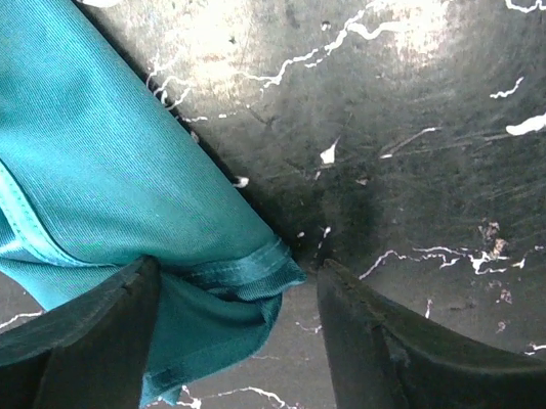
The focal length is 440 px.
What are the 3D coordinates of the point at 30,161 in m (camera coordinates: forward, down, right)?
(0.137, -0.014, -0.078)

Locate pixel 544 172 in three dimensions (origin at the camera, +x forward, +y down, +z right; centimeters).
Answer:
(13.8, -1.0, 8.1)

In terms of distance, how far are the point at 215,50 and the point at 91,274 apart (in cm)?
8.5

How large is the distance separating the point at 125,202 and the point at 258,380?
0.281 ft

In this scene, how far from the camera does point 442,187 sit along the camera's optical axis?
141mm

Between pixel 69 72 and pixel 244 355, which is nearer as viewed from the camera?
pixel 69 72

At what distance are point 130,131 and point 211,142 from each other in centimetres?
2.5

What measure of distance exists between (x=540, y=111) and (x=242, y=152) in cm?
8.8

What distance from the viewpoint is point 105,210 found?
0.463 ft

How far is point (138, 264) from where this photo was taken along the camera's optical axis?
131 mm

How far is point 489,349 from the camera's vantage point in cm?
7.9

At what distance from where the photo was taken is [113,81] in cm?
12.9

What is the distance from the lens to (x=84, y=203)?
0.462 feet

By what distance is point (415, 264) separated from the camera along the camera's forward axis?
0.150 m

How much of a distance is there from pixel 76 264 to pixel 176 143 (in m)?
0.056

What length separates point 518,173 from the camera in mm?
139

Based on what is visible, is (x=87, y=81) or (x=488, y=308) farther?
(x=488, y=308)

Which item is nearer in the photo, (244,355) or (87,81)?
(87,81)

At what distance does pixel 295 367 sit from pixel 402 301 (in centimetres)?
4.7

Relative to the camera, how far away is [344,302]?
106 millimetres

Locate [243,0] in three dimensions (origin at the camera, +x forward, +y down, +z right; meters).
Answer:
(0.128, -0.059, -0.009)
